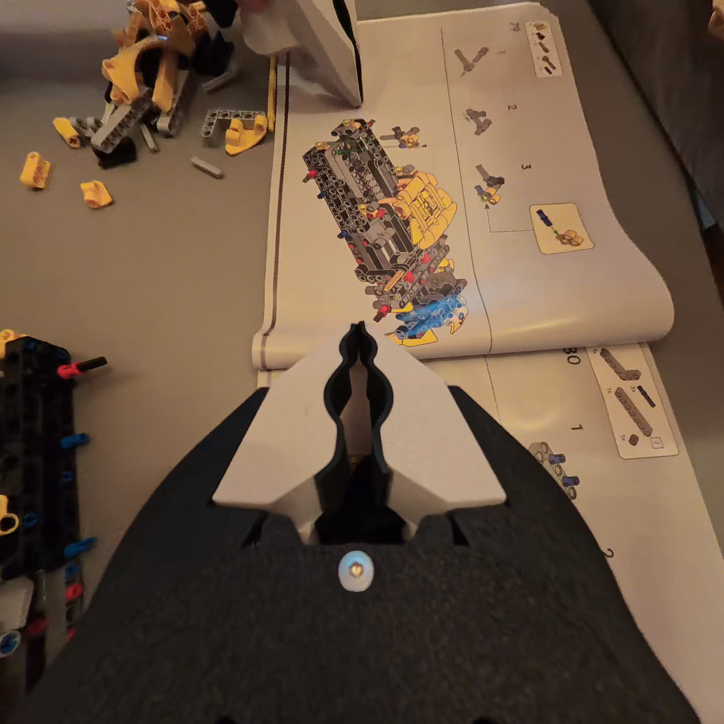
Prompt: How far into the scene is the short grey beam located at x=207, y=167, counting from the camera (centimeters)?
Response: 19.2 cm.

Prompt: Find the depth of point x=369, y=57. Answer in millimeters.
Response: 215 mm.

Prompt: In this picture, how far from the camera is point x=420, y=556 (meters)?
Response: 0.051 m.

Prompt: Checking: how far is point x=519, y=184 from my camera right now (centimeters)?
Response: 17.6 cm.

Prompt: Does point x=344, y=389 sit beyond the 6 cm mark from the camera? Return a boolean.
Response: True

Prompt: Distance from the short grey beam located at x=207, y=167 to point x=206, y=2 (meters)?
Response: 0.080 m.

